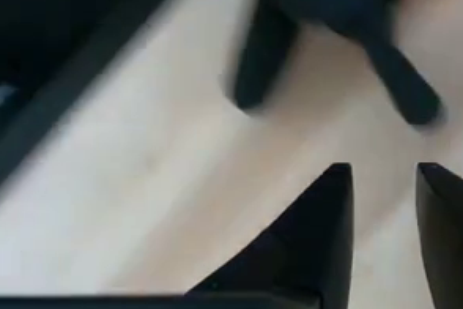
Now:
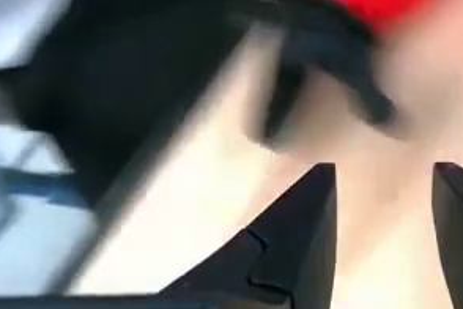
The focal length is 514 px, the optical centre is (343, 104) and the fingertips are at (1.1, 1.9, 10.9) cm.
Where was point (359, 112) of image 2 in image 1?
[367, 80]
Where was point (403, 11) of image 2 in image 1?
out of view
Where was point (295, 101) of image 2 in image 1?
[286, 59]
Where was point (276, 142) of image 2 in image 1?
[258, 106]
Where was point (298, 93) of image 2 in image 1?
[291, 50]
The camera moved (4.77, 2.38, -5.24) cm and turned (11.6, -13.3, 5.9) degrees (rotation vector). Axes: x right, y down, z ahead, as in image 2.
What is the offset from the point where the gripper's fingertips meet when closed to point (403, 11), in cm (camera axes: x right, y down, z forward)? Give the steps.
Match in image 1: out of view, so can't triangulate
Estimated depth ~ 24.4 cm
Right of the camera = (x - centre x) * depth / focal length = (403 - 343) * 24.4 / 514 = 2.8 cm
Down from the camera = (y - centre y) * depth / focal length = (11 - 104) * 24.4 / 514 = -4.4 cm
Offset = (right, down, depth) - fingertips = (2.8, -4.4, 24.4) - (1.1, 1.9, 10.9) = (1.7, -6.3, 13.5) cm
Is that point where the fingertips would close? no
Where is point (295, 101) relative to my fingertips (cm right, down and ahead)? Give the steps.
Match in image 1: (286, 59)
Lens distortion: small
Corrected for the turn = (286, 59) rotated by (-11.6, 13.3, -5.9) degrees = (407, 164)
Disparity in x = 407 - 295 = 112 px
Pixels from centre = 407 - 343 = 64 px
Depth = (focal length * move right - pixels from centre * move ahead) / disparity = (514 * 4.77 - 64 * (-5.24)) / 112 = (2451.78 - (-335.36)) / 112 = 2787.14 / 112 = 24.9 cm
Right of the camera = (x - centre x) * depth / focal length = (295 - 343) * 24.9 / 514 = -2.3 cm
Down from the camera = (y - centre y) * depth / focal length = (101 - 104) * 24.9 / 514 = -0.1 cm
Offset = (right, down, depth) - fingertips = (-2.3, -0.1, 24.9) - (1.1, 1.9, 10.9) = (-3.4, -2.0, 14.0) cm
Is that point where the fingertips would close? no
